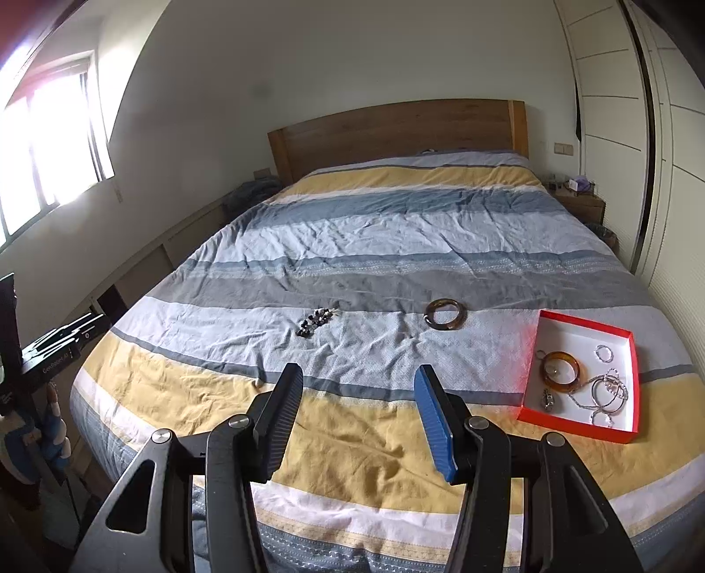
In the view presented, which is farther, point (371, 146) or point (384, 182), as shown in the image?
point (371, 146)

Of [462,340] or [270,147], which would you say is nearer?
[462,340]

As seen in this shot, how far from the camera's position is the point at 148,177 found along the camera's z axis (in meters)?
1.172

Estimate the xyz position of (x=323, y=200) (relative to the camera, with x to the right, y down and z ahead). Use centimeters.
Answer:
(-18.9, -52.9, 136.5)

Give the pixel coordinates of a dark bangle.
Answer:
(445,313)

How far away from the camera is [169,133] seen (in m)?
1.207

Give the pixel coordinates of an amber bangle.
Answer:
(561, 366)

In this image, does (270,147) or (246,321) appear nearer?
(246,321)

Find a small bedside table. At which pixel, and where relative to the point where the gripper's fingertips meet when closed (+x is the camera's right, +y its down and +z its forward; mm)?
(581, 204), offset (1400, -638, 1071)

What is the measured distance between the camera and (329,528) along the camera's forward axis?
0.755 feet

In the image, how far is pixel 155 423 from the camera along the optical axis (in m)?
0.384

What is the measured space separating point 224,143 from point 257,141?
294 millimetres

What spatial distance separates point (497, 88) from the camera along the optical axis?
3.988 feet

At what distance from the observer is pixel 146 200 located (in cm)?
121.6

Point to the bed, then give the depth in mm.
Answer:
(396,246), 792 mm

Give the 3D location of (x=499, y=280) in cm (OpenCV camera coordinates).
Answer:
(31.5, -4.4, 55.0)

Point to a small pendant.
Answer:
(547, 401)

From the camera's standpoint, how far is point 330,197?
1369 millimetres

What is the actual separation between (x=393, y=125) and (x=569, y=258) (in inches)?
57.57

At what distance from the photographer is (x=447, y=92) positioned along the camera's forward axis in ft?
4.391

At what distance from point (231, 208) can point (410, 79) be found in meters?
1.625

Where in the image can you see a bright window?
(48, 146)

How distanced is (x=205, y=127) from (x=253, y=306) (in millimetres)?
1790
